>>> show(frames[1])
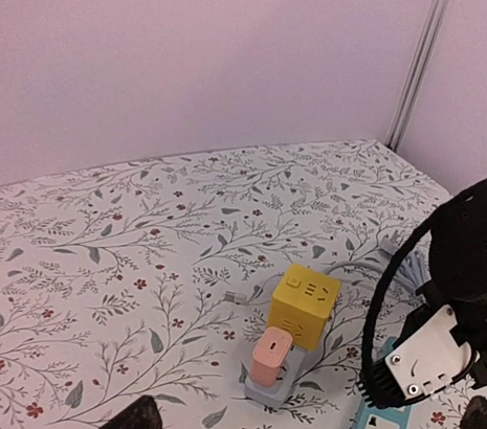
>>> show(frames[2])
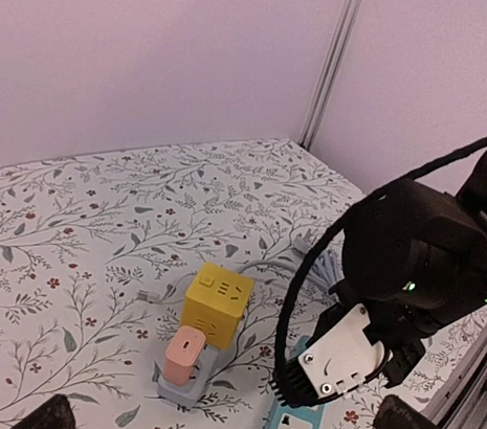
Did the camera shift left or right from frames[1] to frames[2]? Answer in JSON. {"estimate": "right"}
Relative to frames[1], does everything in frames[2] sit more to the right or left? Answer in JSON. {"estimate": "left"}
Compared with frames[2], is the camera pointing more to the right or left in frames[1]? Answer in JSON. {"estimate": "left"}
